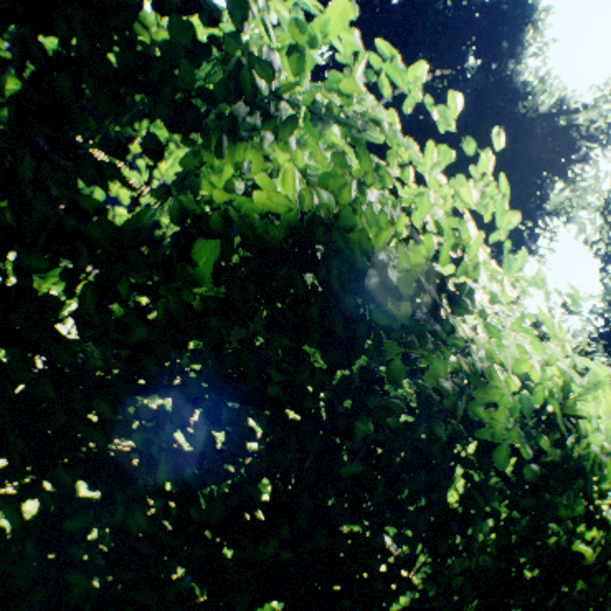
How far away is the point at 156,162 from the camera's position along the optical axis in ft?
3.19

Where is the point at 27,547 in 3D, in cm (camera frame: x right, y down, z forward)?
(-56, 49, 102)

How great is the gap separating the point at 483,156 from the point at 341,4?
541mm

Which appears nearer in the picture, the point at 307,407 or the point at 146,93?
the point at 146,93

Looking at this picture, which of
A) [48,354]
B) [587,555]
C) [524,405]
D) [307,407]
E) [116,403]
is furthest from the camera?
[587,555]

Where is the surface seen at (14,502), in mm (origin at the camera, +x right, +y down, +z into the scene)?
(-588, 399, 1028)

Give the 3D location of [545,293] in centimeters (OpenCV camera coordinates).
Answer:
(71, -3, 158)

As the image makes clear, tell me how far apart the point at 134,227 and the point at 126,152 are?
26cm

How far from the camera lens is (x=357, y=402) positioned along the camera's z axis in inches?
50.2

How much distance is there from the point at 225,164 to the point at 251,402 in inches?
22.5

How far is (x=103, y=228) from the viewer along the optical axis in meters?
0.88

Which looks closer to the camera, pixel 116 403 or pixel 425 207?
pixel 116 403

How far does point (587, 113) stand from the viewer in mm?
32717

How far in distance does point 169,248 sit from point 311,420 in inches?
38.0

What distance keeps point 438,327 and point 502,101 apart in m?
34.2

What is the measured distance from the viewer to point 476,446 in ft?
5.10

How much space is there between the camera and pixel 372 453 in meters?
1.18

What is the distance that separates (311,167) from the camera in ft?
4.39

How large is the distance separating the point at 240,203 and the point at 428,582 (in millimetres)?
1181

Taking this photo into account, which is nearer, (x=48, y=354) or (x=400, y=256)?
(x=48, y=354)

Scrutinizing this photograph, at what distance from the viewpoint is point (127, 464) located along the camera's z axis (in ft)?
4.44

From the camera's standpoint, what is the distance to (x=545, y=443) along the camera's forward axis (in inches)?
55.7

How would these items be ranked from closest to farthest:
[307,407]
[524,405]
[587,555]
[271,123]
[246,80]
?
[246,80], [271,123], [307,407], [524,405], [587,555]
